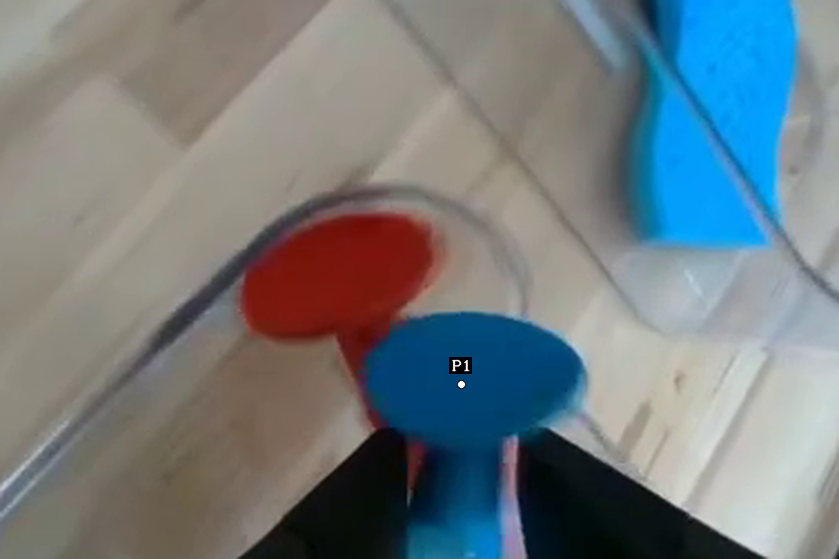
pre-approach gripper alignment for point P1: Left 0.3 centimeters, then up 1.6 centimeters
